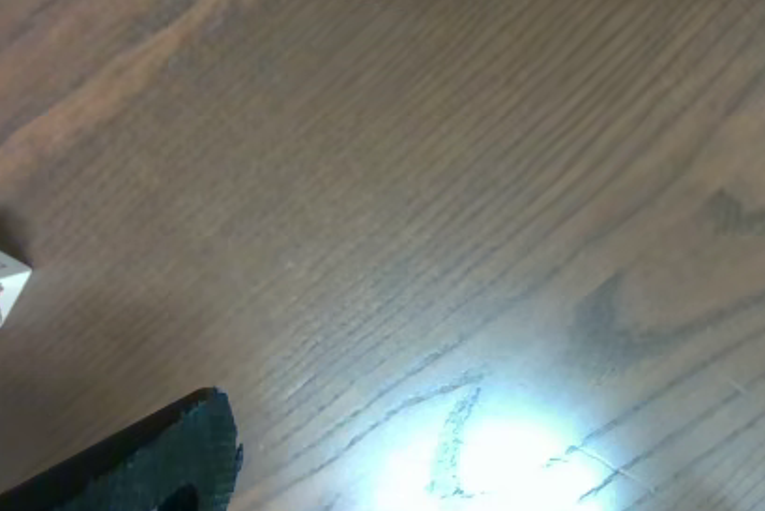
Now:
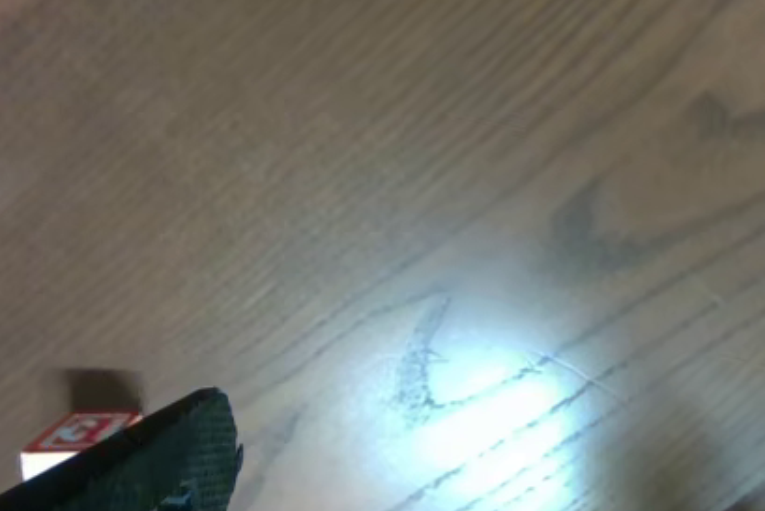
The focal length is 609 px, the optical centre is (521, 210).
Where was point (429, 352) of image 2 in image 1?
[459, 442]
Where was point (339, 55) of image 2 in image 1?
[379, 161]
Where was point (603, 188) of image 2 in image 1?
[625, 280]
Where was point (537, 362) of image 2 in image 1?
[565, 451]
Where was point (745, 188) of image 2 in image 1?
[762, 278]
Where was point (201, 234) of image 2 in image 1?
[246, 328]
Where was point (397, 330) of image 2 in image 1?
[429, 420]
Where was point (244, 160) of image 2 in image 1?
[288, 257]
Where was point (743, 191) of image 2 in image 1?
[760, 282]
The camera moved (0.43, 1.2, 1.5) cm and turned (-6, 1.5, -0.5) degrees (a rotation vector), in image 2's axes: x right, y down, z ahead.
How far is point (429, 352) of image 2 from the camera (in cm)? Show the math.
Match in image 1: (459, 442)
Lens distortion: small
Without the rotation = (459, 442) rotated by (6, -1.5, 0.5) degrees = (443, 371)
Shift in y = 371 - 352 = 19 px
Pixels from centre = 371 - 210 = 161 px
Depth = (focal length × move down - pixels from centre × move ahead) / shift = (609 × 1.2 - 161 × 1.5) / 19 = (730.8 - 241.5) / 19 = 489.3 / 19 = 25.8 cm
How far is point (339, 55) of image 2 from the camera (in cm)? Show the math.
Match in image 1: (379, 161)
Lens distortion: small
Without the rotation = (379, 161) rotated by (6, -1.5, 0.5) degrees = (361, 94)
Shift in y = 94 - 55 = 39 px
Pixels from centre = 94 - 210 = -116 px
Depth = (focal length × move down - pixels from centre × move ahead) / shift = (609 × 1.2 - (-116) × 1.5) / 39 = (730.8 - (-174)) / 39 = 904.8 / 39 = 23.2 cm
